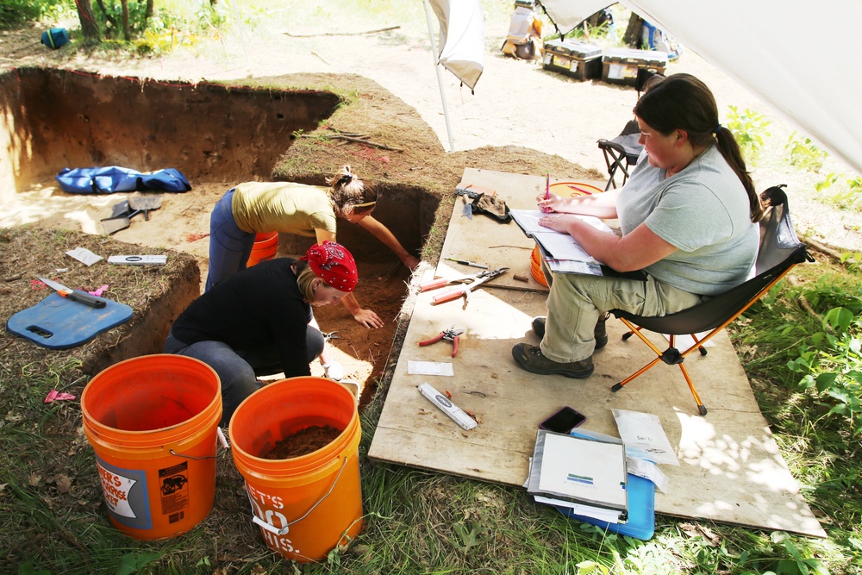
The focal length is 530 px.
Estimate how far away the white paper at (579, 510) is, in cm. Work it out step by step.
Endpoints: (535, 501), (619, 517)
Physical span: about 36.1 cm
Apparent span = sqrt((619 - 535)^2 + (517 - 501)^2) = 86 px
Depth = focal length * physical span / apparent span = 530 * 36.1 / 86 = 222.5 cm
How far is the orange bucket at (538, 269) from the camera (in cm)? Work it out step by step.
Endpoints: (536, 244), (547, 288)
Physical span: about 30.8 cm
Apparent span = sqrt((547 - 536)^2 + (288 - 244)^2) = 45 px
Depth = focal length * physical span / apparent span = 530 * 30.8 / 45 = 362.8 cm
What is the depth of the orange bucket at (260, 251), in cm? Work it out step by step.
Endpoints: (277, 232), (247, 266)
Physical span: about 38.4 cm
Apparent span = sqrt((277 - 247)^2 + (266 - 232)^2) = 45 px
Depth = focal length * physical span / apparent span = 530 * 38.4 / 45 = 452.3 cm
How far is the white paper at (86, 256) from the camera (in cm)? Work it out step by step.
Endpoints: (66, 252), (102, 259)
Physical span: about 26.9 cm
Apparent span = sqrt((102 - 66)^2 + (259 - 252)^2) = 37 px
Depth = focal length * physical span / apparent span = 530 * 26.9 / 37 = 385.3 cm
